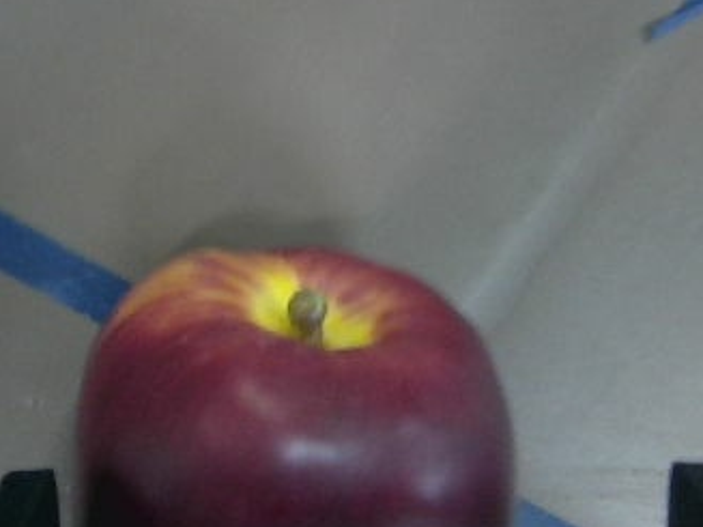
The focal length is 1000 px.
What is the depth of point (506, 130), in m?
0.226
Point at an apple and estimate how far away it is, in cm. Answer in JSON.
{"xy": [295, 431], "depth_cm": 17.0}
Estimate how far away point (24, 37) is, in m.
0.202
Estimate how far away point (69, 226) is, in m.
0.211
